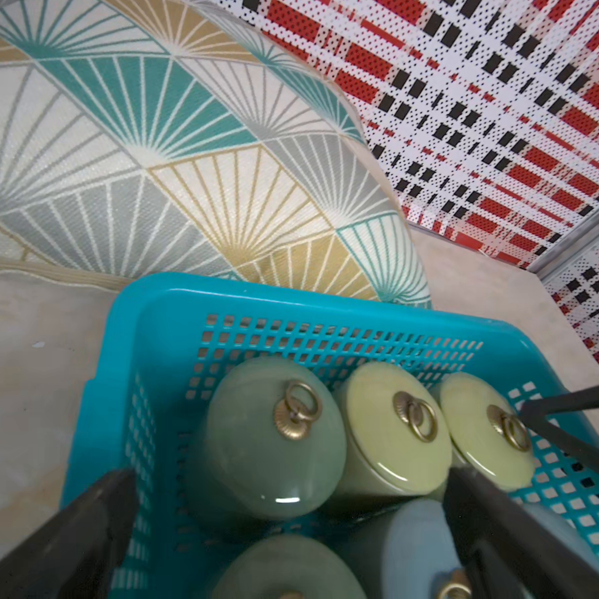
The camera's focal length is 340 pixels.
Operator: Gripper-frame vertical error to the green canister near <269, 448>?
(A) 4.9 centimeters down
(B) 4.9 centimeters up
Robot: A
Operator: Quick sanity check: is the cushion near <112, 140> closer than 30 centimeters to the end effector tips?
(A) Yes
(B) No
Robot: A
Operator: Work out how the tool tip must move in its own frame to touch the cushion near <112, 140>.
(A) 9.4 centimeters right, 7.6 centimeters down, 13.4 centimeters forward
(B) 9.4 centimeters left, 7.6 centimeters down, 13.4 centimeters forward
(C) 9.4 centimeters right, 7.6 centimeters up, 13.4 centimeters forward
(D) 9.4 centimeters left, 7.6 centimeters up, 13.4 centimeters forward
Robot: D
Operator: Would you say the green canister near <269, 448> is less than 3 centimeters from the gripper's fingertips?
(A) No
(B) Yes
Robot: A
